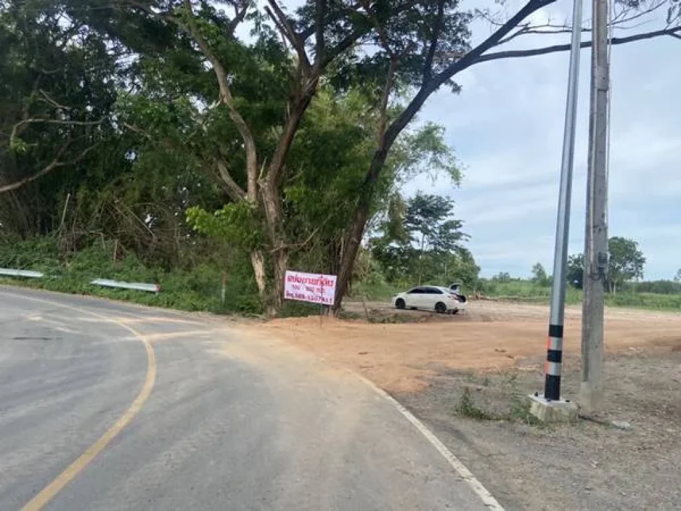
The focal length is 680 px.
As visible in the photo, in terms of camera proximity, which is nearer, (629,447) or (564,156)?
(629,447)

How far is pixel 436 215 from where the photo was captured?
195 feet

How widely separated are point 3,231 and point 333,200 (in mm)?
22869

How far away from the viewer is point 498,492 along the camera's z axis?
19.2ft

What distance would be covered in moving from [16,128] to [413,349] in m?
25.9

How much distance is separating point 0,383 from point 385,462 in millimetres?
6352

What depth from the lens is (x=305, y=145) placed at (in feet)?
92.1

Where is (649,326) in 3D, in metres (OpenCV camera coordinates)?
(13.07, 3.00, 28.73)

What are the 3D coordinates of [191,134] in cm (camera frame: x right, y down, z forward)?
(-580, -474, 2652)

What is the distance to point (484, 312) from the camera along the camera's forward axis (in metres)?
39.4

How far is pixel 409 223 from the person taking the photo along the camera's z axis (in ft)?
193

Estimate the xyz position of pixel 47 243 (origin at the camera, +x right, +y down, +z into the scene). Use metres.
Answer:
(-15.66, -0.66, 36.31)

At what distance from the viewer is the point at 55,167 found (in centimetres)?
3762

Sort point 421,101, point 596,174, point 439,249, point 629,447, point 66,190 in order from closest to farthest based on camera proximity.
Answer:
point 629,447
point 596,174
point 421,101
point 66,190
point 439,249

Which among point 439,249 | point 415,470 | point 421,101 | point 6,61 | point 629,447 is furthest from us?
point 439,249

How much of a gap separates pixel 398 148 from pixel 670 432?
33789mm

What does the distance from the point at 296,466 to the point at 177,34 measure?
2549 cm

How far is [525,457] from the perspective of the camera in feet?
23.5

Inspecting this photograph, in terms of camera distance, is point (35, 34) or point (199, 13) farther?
point (35, 34)

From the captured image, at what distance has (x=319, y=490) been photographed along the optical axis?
5570 millimetres

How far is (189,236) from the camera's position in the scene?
124 ft

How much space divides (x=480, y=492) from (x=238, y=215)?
19.9 meters

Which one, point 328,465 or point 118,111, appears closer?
point 328,465
